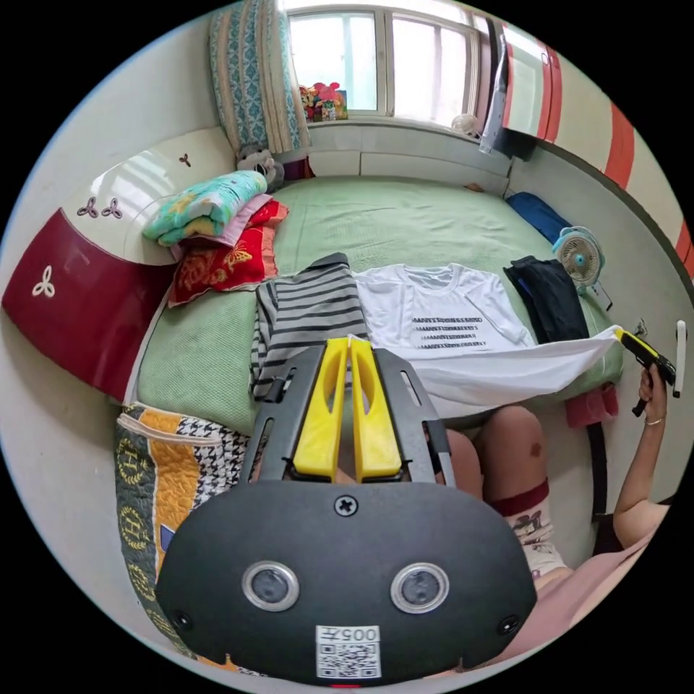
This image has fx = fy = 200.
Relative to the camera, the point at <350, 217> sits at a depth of 39.0 inches.
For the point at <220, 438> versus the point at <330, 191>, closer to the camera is the point at <220, 438>.
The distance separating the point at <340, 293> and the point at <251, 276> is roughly 15.9 inches.
